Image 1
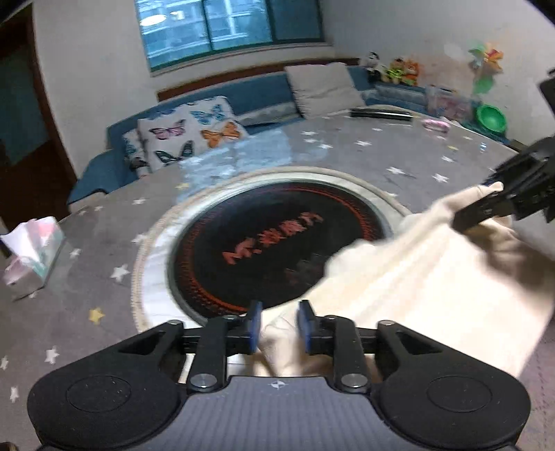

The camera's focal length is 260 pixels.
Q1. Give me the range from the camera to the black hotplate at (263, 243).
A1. 262 millimetres.

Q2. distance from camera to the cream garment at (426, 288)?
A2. 163 millimetres.

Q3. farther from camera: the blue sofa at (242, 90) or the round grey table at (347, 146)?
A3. The blue sofa.

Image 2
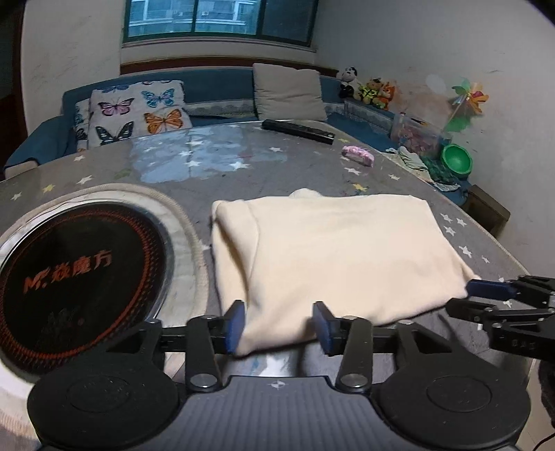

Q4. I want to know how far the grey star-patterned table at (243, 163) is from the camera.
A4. 385 millimetres.

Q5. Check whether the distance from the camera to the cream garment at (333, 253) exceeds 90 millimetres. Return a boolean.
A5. True

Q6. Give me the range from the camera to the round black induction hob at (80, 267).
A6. 198 millimetres.

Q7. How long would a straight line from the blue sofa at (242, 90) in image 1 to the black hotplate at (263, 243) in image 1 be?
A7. 1711 millimetres.

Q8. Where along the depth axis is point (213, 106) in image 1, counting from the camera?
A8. 1400 millimetres.

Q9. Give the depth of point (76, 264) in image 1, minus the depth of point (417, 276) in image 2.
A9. 56 millimetres.

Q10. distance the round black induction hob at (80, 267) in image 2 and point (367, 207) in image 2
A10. 316 millimetres.

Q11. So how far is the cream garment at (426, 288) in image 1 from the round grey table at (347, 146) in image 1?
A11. 327 millimetres.

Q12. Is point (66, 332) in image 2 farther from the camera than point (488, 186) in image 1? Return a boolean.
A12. False

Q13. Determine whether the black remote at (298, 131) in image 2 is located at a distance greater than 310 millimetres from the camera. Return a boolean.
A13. True

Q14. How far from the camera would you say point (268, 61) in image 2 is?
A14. 2000 millimetres.

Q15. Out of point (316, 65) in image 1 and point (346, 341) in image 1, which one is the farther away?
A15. Point (316, 65) in image 1.

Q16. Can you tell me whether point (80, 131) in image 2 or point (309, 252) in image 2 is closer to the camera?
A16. Point (309, 252) in image 2.

